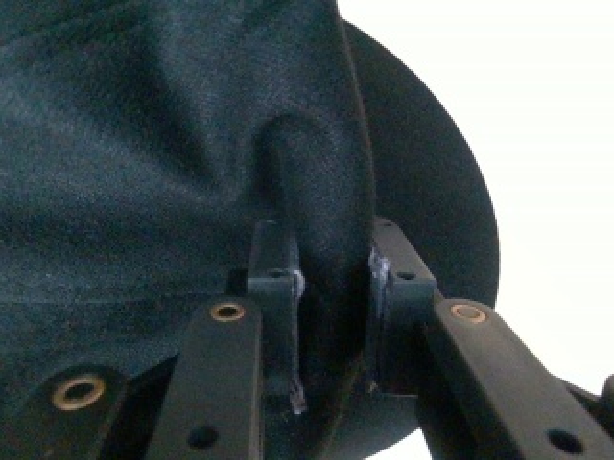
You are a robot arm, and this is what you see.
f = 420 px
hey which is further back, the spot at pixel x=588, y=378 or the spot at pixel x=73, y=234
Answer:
the spot at pixel x=588, y=378
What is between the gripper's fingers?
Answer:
A fold of dark cloth is between the gripper's fingers.
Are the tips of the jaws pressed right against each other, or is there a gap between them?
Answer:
There is a gap between the tips of the jaws.
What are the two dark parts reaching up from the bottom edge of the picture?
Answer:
The gripper's fingers
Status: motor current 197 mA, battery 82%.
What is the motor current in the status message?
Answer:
197 mA
